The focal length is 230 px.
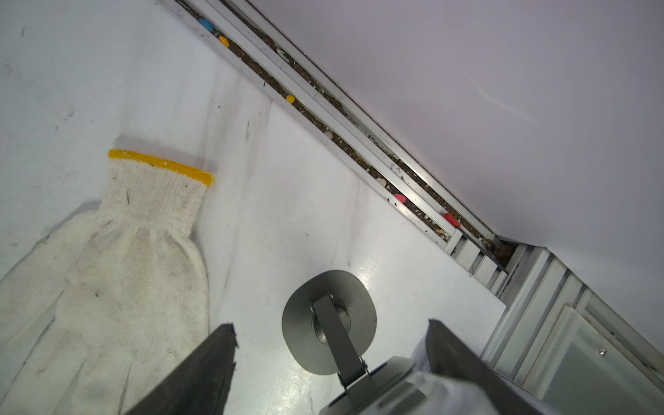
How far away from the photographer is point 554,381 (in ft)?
0.858

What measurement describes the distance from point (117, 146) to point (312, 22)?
18.4cm

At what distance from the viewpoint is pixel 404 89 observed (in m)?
0.200

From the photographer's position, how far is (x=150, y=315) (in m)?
0.175

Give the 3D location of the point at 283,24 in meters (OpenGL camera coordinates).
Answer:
(-0.044, 0.166, -0.232)

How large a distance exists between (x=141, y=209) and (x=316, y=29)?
0.201 metres

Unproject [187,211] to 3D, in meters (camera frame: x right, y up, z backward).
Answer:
(-0.107, -0.006, -0.178)

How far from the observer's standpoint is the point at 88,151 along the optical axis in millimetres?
173

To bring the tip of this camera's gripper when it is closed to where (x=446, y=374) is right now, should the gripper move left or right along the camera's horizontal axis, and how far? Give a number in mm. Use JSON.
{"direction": "right", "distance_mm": 41}

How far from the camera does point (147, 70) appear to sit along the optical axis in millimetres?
180

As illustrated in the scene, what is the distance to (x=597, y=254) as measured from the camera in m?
0.215

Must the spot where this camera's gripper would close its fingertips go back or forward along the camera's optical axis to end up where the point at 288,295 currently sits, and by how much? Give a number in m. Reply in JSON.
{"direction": "forward", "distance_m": 0.107}

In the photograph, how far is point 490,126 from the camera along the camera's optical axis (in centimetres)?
17.4

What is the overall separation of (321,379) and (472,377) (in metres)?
0.180

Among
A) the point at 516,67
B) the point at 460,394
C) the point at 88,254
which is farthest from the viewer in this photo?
the point at 88,254

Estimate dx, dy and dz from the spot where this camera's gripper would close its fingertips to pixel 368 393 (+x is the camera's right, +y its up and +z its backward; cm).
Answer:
(2.1, -4.6, -3.2)

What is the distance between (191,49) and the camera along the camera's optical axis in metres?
0.186

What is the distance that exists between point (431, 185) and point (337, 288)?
16.8 centimetres

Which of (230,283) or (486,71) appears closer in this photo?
(486,71)

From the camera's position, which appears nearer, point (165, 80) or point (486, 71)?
point (486, 71)

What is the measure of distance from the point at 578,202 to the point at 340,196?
185mm

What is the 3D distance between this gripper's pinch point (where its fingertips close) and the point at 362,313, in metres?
0.130

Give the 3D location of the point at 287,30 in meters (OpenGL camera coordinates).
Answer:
(-0.041, 0.164, -0.238)

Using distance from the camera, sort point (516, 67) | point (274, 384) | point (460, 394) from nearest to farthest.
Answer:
point (460, 394)
point (516, 67)
point (274, 384)

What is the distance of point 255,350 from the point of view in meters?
0.195

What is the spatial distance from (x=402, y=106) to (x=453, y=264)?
156 mm

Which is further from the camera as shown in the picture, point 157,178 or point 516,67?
point 157,178
